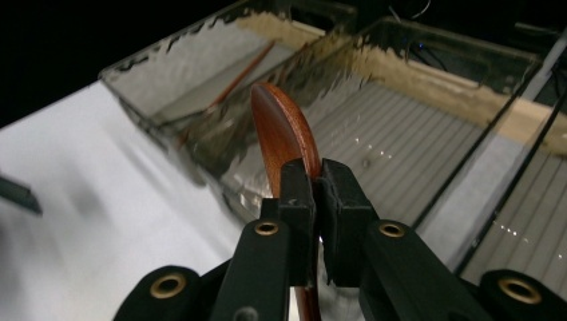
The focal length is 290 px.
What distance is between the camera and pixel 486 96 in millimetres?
285

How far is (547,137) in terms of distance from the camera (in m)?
0.267

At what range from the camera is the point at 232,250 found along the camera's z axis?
0.800ft

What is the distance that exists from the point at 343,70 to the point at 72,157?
332 millimetres

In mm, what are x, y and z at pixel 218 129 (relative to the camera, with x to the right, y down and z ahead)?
(-57, -29, 259)

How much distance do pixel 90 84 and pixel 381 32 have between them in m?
0.458

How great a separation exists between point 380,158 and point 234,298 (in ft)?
0.859

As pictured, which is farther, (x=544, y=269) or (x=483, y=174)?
(x=483, y=174)

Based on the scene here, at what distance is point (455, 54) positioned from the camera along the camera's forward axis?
11.29 inches

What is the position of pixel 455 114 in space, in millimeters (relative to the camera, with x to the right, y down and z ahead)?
(186, -51, 311)

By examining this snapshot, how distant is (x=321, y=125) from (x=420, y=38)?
136 mm

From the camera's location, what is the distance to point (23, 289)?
247 mm

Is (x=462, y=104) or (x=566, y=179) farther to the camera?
(x=462, y=104)

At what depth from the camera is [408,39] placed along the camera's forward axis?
0.311 m

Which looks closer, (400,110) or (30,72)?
(400,110)

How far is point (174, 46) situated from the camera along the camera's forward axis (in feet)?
1.167

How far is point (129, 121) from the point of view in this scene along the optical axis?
37.6cm

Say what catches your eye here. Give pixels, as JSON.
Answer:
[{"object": "spoon", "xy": [281, 134]}]
